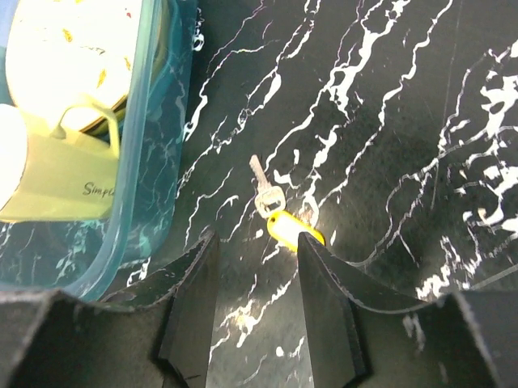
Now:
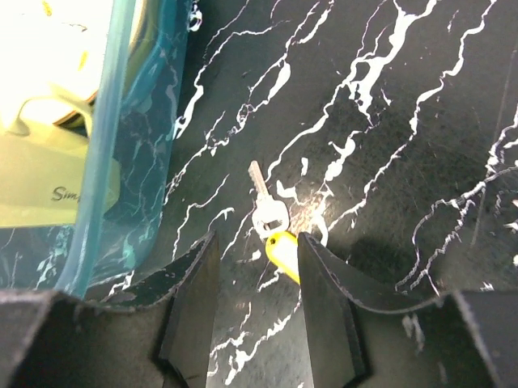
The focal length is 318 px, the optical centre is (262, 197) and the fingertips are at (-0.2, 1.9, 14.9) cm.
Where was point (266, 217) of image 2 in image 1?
[266, 200]
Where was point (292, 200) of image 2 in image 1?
[287, 185]
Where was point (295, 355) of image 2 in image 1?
[296, 314]
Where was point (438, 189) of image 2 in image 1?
[403, 167]
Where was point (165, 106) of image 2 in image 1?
[174, 114]
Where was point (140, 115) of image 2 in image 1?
[153, 122]
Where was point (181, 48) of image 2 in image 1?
[187, 66]
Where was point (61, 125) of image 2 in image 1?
[86, 132]
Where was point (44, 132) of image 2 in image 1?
[73, 137]
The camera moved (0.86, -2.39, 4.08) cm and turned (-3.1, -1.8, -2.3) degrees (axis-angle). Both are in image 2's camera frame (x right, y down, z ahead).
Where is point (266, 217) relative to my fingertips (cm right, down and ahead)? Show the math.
In image 1: (266, 200)
Lens distortion: small
Without the rotation = (266, 200) rotated by (3.1, 1.8, 2.3) degrees = (276, 183)
Shift in y = 183 - 217 = -34 px
Pixels from centre = 183 - 197 = -14 px
Depth = (focal length × move down - pixels from centre × move ahead) / shift = (318 × (-2.39) - (-14) × 4.08) / (-34) = (-760.02 - (-57.12)) / (-34) = -702.9 / (-34) = 20.7 cm
Right of the camera = (x - centre x) × depth / focal length = (266 - 262) × 20.7 / 318 = 0.3 cm
Down from the camera = (y - centre y) × depth / focal length = (217 - 197) × 20.7 / 318 = 1.3 cm
From the fingertips = (right, down, depth) - fingertips = (0.3, 1.3, 20.7) - (-0.2, 1.9, 14.9) = (0.5, -0.6, 5.8) cm
If I closed now, would that point be between the fingertips? no
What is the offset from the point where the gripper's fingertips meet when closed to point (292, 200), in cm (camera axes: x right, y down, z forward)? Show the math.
In image 1: (287, 185)
Lens distortion: small
Without the rotation = (287, 185) rotated by (3.1, 1.8, 2.3) degrees = (298, 169)
Shift in y = 169 - 200 = -31 px
Pixels from centre = 169 - 197 = -28 px
Depth = (focal length × move down - pixels from centre × move ahead) / shift = (318 × (-2.39) - (-28) × 4.08) / (-31) = (-760.02 - (-114.24)) / (-31) = -645.78 / (-31) = 20.8 cm
Right of the camera = (x - centre x) × depth / focal length = (292 - 262) × 20.8 / 318 = 2.0 cm
Down from the camera = (y - centre y) × depth / focal length = (200 - 197) × 20.8 / 318 = 0.2 cm
From the fingertips = (right, down, depth) - fingertips = (2.0, 0.2, 20.8) - (-0.2, 1.9, 14.9) = (2.2, -1.7, 5.9) cm
If I closed now, would that point be between the fingertips? no
